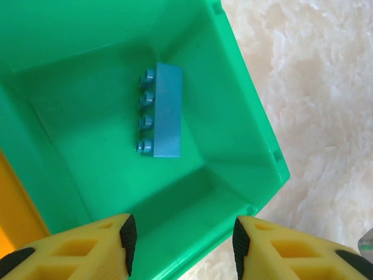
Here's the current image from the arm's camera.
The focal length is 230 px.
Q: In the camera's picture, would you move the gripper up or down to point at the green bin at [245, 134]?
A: Direction: up.
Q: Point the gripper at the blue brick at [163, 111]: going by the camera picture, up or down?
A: The answer is up.
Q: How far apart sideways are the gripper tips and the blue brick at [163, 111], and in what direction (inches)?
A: 0.6 inches to the left, more or less.
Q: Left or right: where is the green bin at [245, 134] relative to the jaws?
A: Right!
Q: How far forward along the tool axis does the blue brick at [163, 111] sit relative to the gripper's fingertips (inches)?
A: I'd say 3.1 inches.
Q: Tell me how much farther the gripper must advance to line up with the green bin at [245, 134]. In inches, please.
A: 2.5 inches from the fingertips.
